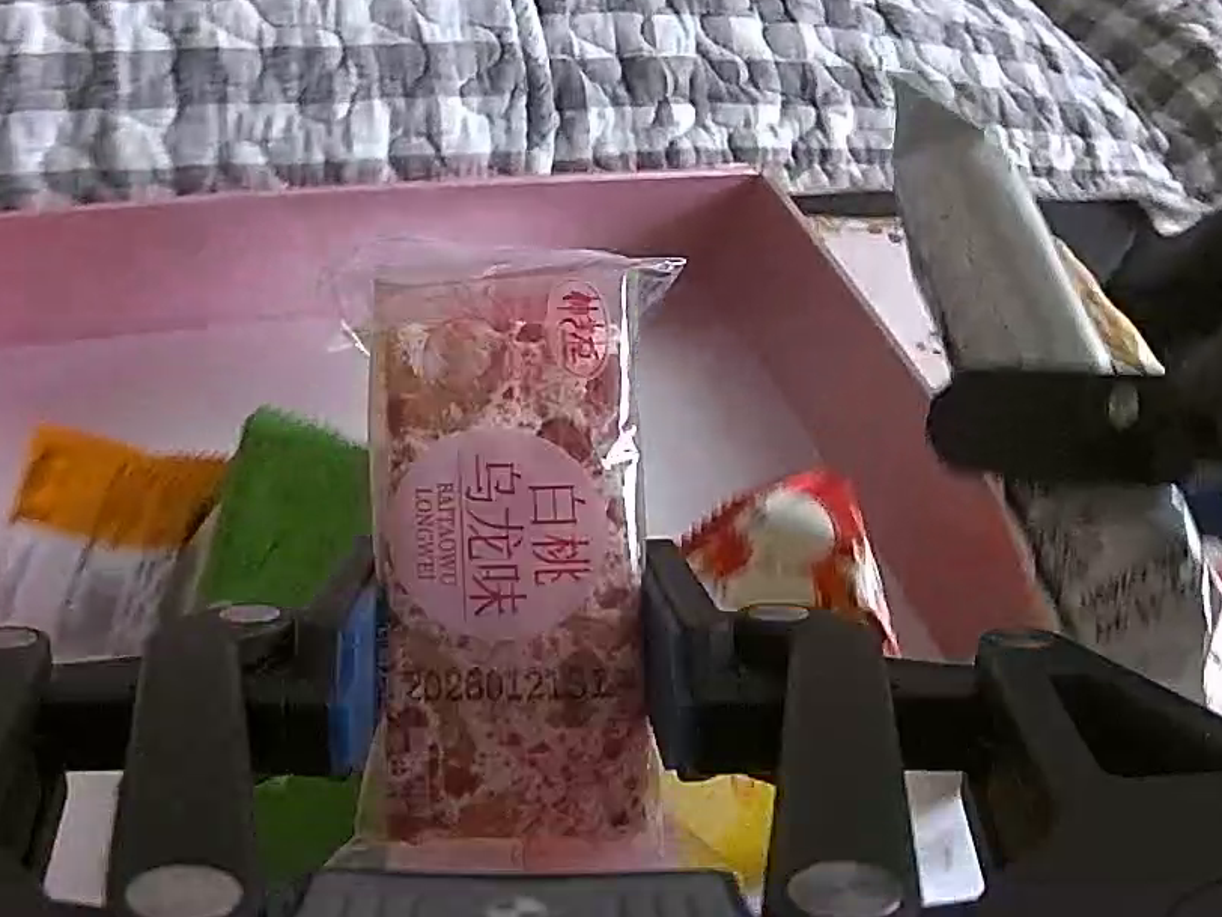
the red wrapper seen at [500, 378] est. width (cm):
3.1
the red wrapper seen at [500, 378] overall length (cm):
7.2
the red wrapper seen at [500, 378] depth estimate (cm):
13.9
